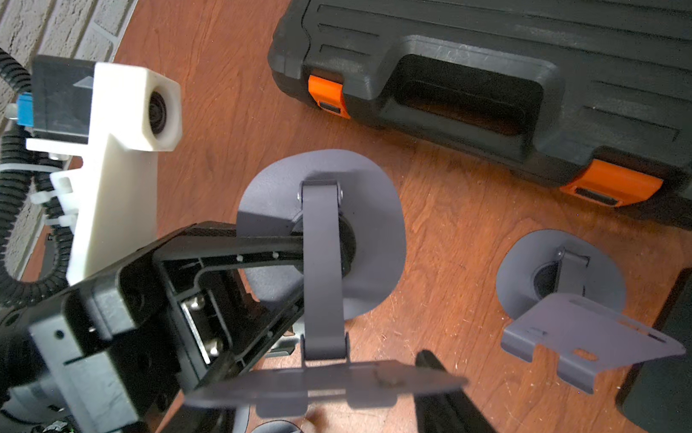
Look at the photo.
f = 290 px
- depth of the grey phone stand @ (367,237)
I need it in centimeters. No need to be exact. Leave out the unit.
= 15
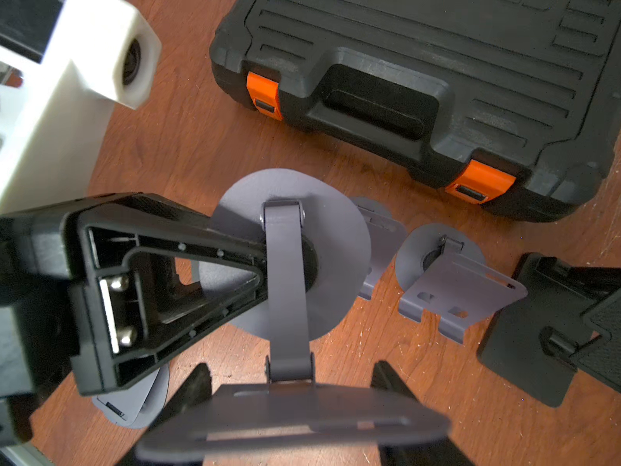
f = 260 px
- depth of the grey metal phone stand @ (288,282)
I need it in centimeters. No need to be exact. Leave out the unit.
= 10
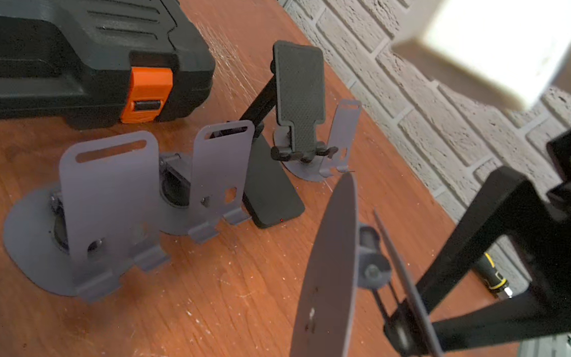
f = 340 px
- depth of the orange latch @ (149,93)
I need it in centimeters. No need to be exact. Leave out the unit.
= 28
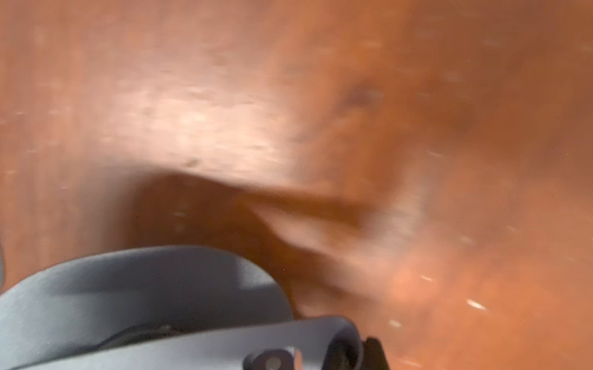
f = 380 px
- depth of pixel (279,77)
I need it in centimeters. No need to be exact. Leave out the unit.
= 10
